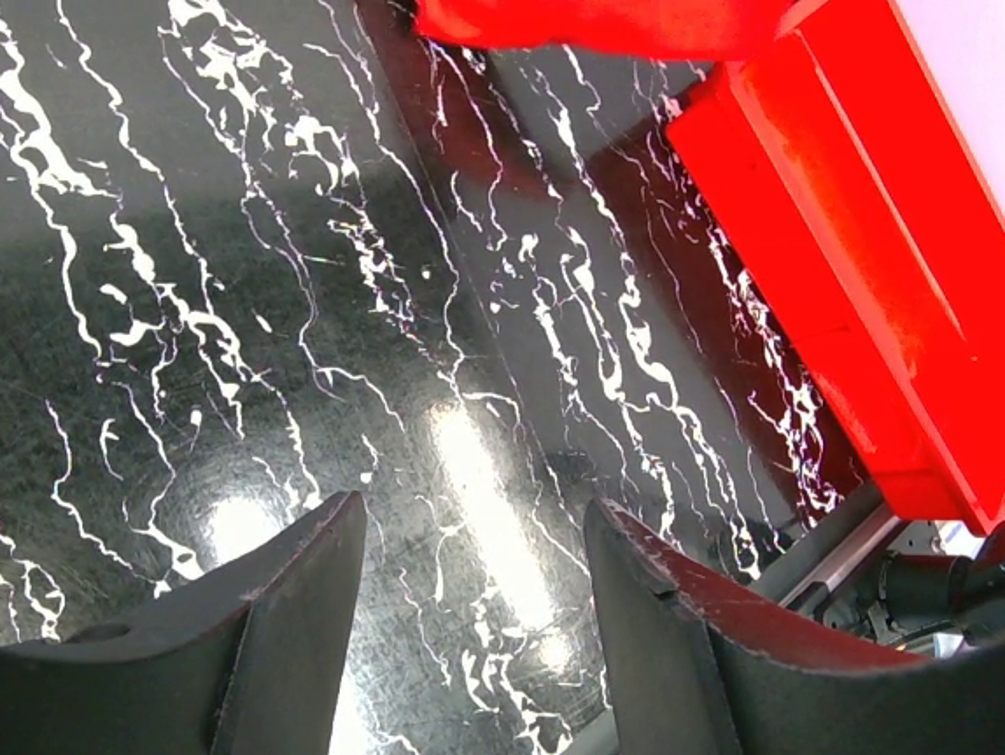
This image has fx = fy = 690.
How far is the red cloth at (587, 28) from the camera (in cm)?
40.8
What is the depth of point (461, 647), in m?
0.378
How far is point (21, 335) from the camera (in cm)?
29.4
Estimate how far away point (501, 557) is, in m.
0.400
